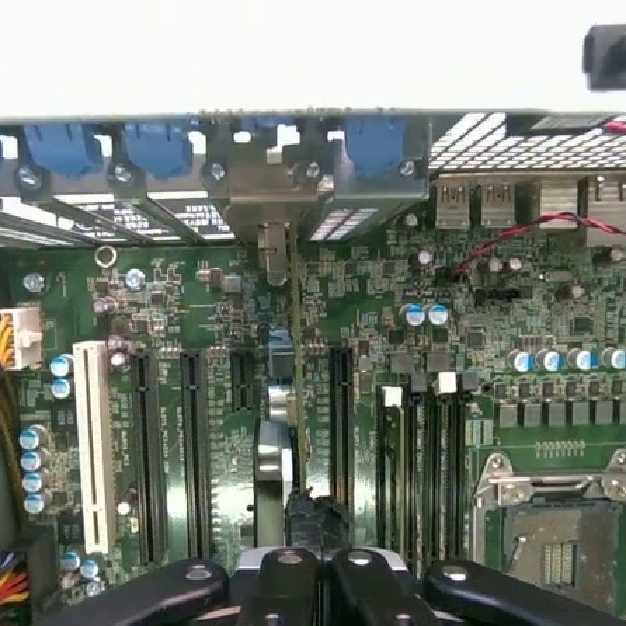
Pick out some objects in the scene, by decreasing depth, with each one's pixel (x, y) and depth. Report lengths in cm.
black memory slot: [431, 536], 23.8 cm
black memory slot: [146, 442], 23.2 cm
black memory slot: [340, 358], 22.9 cm
black memory slot: [192, 367], 22.8 cm
blue silver capacitor: [577, 358], 22.8 cm
blue silver capacitor: [35, 503], 22.6 cm
blue silver capacitor: [32, 482], 22.5 cm
blue silver capacitor: [31, 461], 22.5 cm
blue silver capacitor: [34, 437], 22.4 cm
blue silver capacitor: [61, 389], 22.4 cm
blue silver capacitor: [61, 367], 22.3 cm
white PCI slot: [90, 358], 21.7 cm
blue plastic latch: [375, 145], 10.7 cm
blue plastic latch: [162, 149], 10.7 cm
blue plastic latch: [73, 152], 10.7 cm

